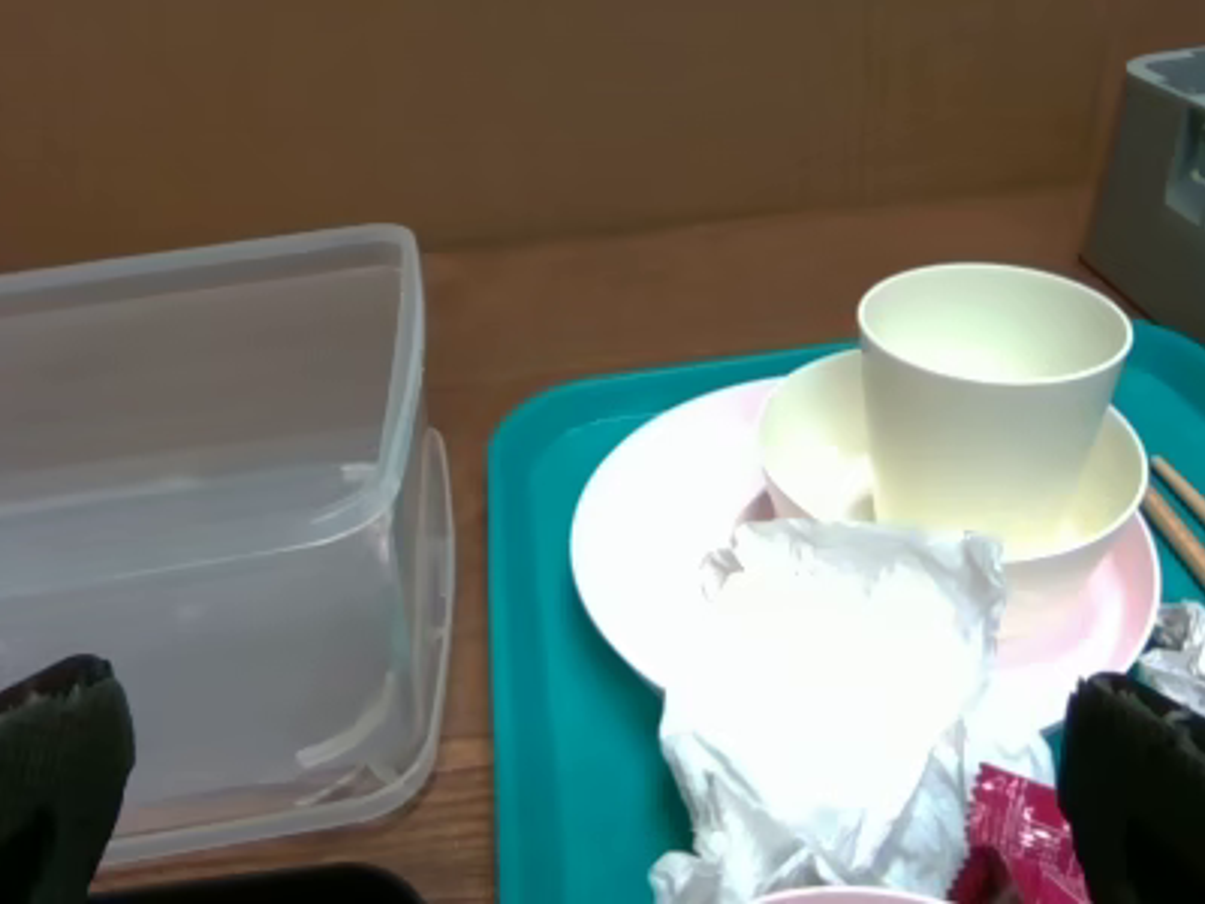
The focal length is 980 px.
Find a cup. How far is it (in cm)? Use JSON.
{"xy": [995, 342], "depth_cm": 31.5}
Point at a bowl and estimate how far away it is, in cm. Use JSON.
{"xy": [814, 447], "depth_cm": 36.1}
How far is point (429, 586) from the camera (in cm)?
34.0
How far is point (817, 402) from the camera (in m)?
0.36
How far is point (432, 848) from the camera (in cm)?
26.5
